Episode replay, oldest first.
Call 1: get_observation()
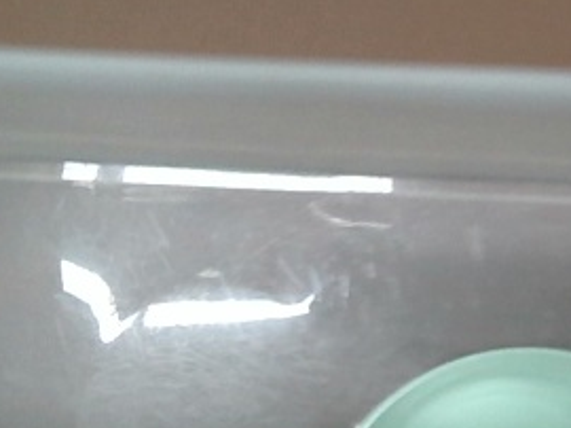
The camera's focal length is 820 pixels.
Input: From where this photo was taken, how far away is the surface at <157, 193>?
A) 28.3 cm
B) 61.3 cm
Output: A
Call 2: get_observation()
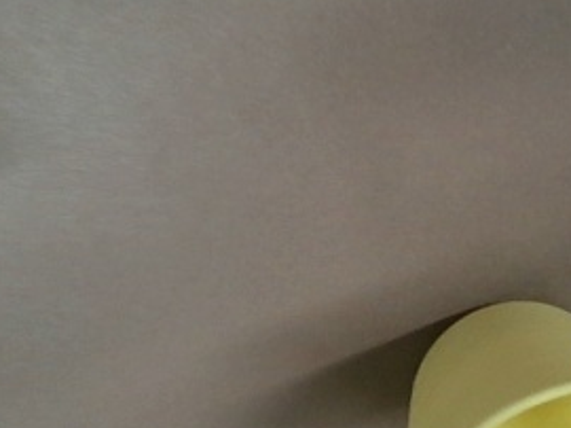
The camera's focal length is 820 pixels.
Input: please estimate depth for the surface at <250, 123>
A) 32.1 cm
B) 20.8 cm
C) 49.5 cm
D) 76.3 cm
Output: B
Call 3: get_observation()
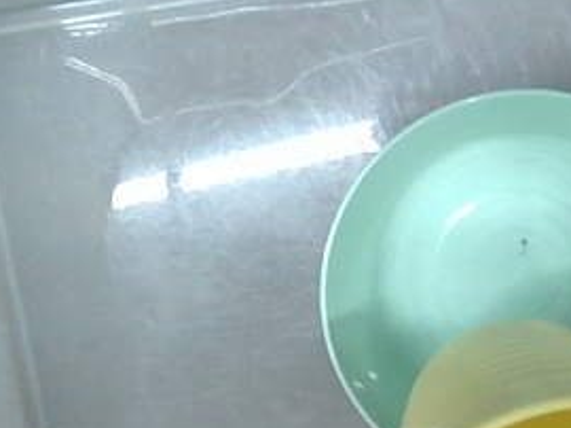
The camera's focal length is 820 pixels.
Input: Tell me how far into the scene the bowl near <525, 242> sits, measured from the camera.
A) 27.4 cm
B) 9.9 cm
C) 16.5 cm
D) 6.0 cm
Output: A
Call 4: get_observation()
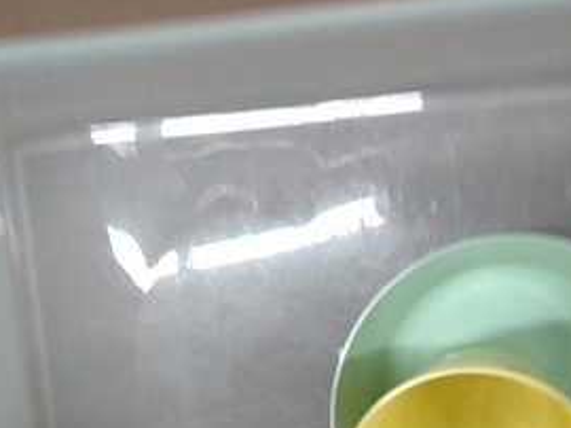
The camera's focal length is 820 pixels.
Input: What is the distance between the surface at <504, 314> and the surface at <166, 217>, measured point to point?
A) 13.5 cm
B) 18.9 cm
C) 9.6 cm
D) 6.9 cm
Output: A
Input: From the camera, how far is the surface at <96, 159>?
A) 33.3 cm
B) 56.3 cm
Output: A
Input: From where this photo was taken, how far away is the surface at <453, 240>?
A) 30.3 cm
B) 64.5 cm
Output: A
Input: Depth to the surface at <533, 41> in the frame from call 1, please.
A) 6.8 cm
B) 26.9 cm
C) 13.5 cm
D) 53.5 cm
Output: B
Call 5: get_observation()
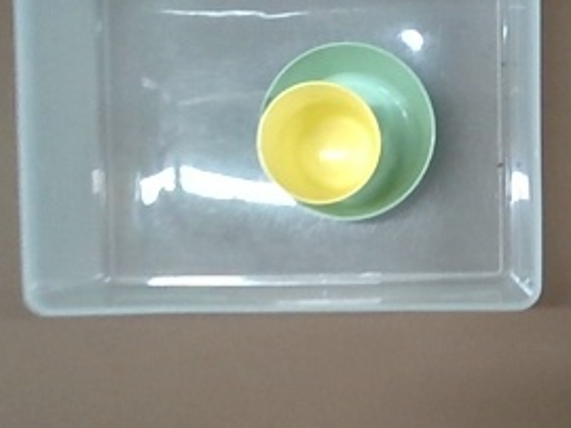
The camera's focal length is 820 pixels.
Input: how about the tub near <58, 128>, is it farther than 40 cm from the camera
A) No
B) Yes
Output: B
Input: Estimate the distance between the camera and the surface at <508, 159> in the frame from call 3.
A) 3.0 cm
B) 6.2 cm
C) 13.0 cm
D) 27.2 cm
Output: D
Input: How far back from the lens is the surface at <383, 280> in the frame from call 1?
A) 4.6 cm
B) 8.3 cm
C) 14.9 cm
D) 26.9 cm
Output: D
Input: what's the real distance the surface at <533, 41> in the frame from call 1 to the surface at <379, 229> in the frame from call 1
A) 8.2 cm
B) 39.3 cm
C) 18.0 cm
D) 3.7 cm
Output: A
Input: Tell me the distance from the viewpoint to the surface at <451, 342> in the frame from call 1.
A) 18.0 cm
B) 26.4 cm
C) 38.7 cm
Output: B
